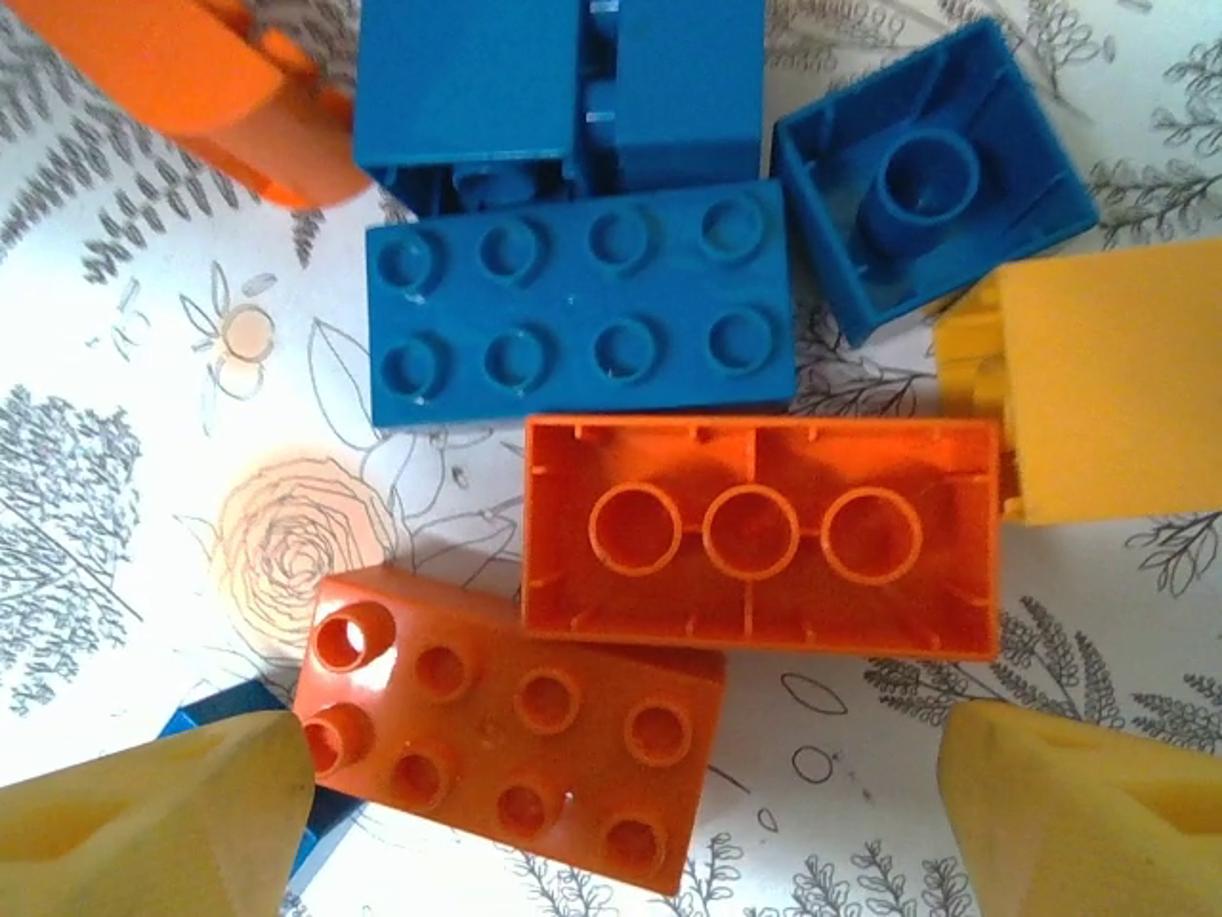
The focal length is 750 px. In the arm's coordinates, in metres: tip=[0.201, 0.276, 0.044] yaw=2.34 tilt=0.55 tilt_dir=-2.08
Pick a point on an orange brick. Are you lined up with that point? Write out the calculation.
Orange brick: pixel (554, 749)
Where the gripper would land: (638, 720)
Offset right in the picture ≈ -0.012 m
Offset up in the picture ≈ -0.005 m
Picture right, in the arm's axes = (cos(yaw), sin(yaw)) = (cos(2.34), sin(2.34)) = (-0.696, 0.718)
Picture up, in the arm's axes = (-sin(yaw), cos(yaw)) = (-0.718, -0.696)
Move = offset right * picture right + offset up * picture up = -0.012 * (-0.696, 0.718) + (-0.005) * (-0.718, -0.696) = (0.012, -0.005) m
New position = tip + move = (0.201, 0.276) + (0.012, -0.005) = (0.213, 0.271) m
Length of the move = sqrt(0.012^2 + (-0.005)^2) = 0.013 m
Lined up (within 0.02 m)? 0.013 < 0.02, so yes
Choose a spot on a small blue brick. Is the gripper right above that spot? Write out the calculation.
Small blue brick: pixel (927, 176)
Where the gripper would land: (638, 720)
Offset right in the picture ≈ 0.043 m
Offset up in the picture ≈ 0.076 m
Picture right, in the arm's axes = (cos(yaw), sin(yaw)) = (cos(2.34), sin(2.34)) = (-0.696, 0.718)
Picture up, in the arm's axes = (-sin(yaw), cos(yaw)) = (-0.718, -0.696)
Move = offset right * picture right + offset up * picture up = 0.043 * (-0.696, 0.718) + 0.076 * (-0.718, -0.696) = (-0.084, -0.022) m
New position = tip + move = (0.201, 0.276) + (-0.084, -0.022) = (0.117, 0.254) m
Length of the move = sqrt((-0.084)^2 + (-0.022)^2) = 0.087 m
Lined up (within 0.02 m)? 0.087 >= 0.02, so no
